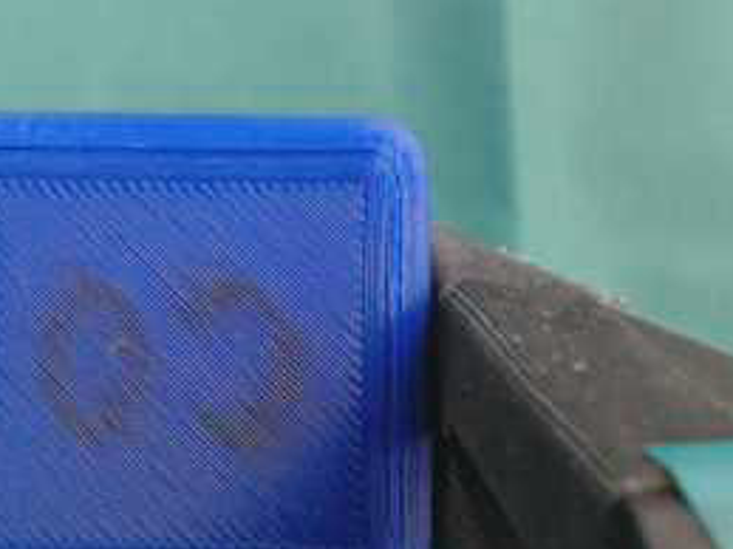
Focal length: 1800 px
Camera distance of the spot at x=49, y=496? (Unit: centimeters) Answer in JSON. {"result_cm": 14}
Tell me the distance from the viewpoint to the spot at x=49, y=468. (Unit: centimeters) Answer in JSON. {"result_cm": 14}
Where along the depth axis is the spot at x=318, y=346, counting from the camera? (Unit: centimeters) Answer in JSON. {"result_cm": 15}
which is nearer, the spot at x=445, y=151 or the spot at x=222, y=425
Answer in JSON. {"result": "spot at x=222, y=425"}
